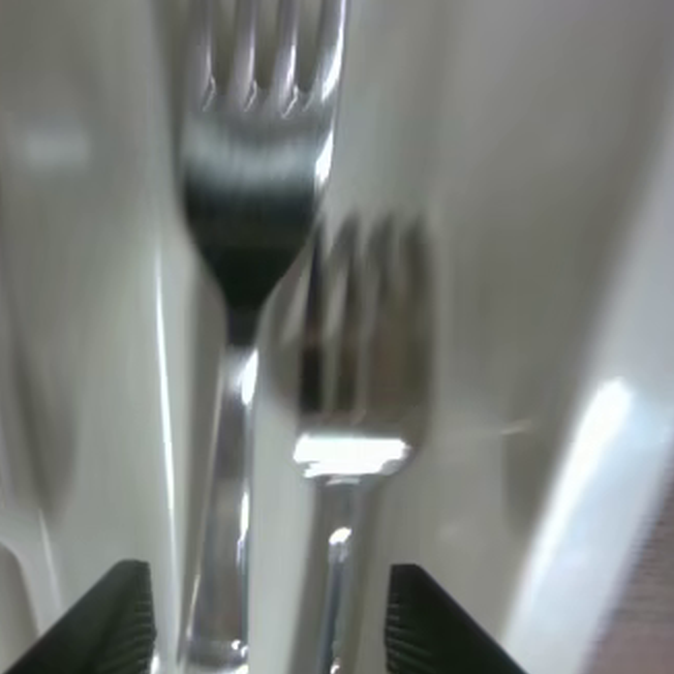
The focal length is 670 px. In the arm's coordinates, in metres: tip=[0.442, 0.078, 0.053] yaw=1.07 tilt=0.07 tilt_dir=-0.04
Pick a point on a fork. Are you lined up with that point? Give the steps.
Fork: pixel (364, 364)
Going straight down, the gripper lands at: (253, 386)
Offset right in the picture ≈ 0.020 m
Offset up in the picture ≈ 0.016 m
Picture right, in the arm's axes = (cos(yaw), sin(yaw)) = (cos(1.07), sin(1.07)) = (0.480, 0.877)
Picture up, in the arm's axes = (-sin(yaw), cos(yaw)) = (-0.877, 0.480)
Move = offset right * picture right + offset up * picture up = 0.020 * (0.480, 0.877) + 0.016 * (-0.877, 0.480) = (-0.004, 0.025) m
New position = tip + move = (0.442, 0.078) + (-0.004, 0.025) = (0.438, 0.103) m
Length of the move = sqrt((-0.004)^2 + 0.025^2) = 0.025 m
Lined up (within 0.02 m)? 0.025 >= 0.02, so no
